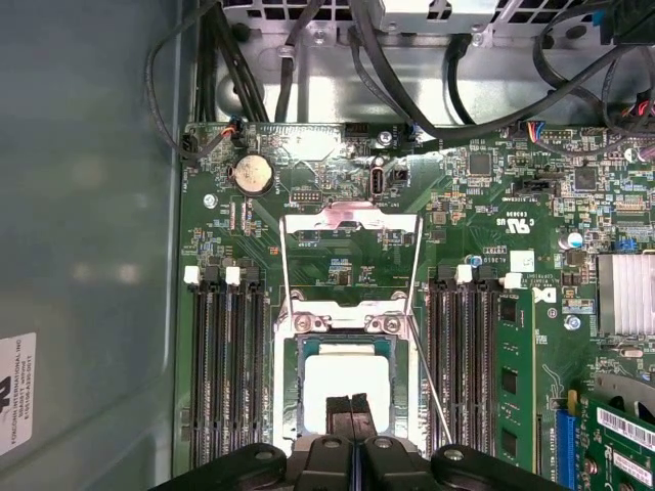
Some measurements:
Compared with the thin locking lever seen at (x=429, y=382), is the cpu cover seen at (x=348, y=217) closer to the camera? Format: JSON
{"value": true}
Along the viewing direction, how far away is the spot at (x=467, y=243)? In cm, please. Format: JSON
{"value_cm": 21.8}
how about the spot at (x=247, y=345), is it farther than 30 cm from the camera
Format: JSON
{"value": false}
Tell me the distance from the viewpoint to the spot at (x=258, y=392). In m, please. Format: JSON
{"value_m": 0.211}
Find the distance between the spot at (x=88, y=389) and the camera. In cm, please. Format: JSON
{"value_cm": 14.0}
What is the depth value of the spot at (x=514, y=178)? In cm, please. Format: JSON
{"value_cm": 22.1}
